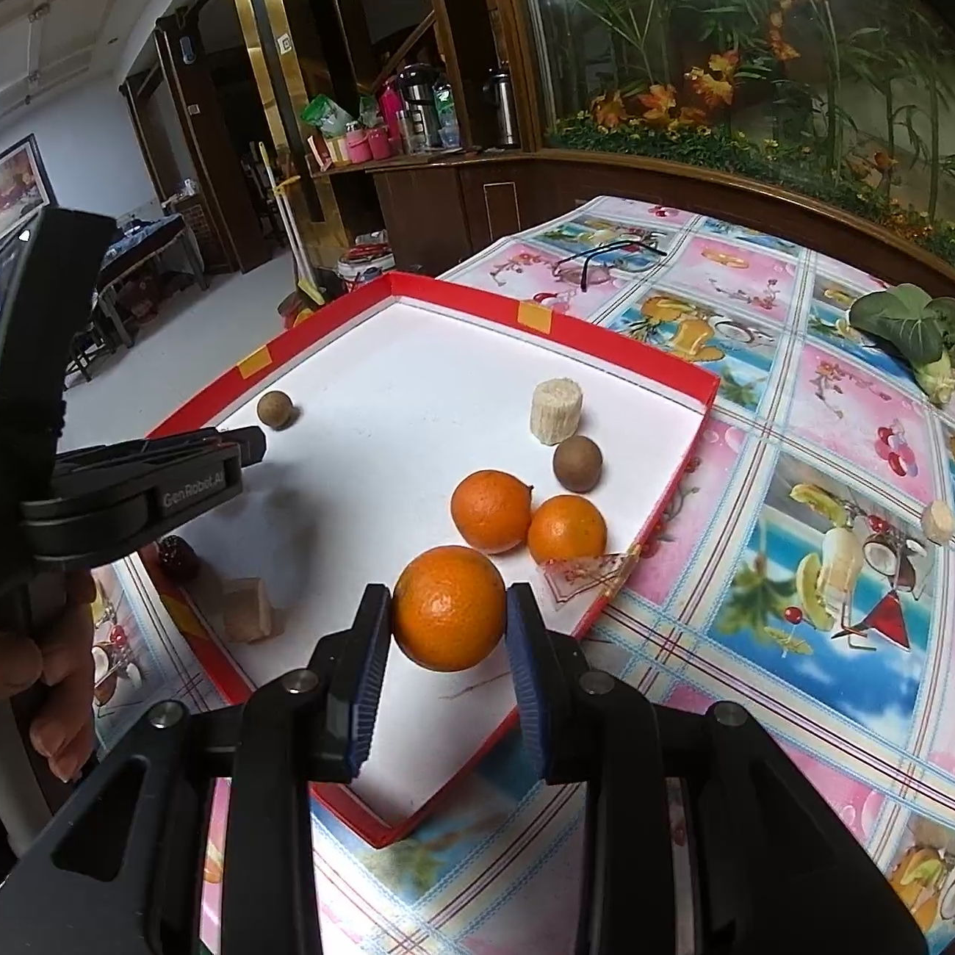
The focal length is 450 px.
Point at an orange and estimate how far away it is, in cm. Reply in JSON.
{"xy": [447, 598], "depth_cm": 10.7}
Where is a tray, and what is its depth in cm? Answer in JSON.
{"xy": [411, 379], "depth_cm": 27.2}
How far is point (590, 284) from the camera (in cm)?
35.0
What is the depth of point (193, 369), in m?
2.084
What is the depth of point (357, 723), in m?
0.068
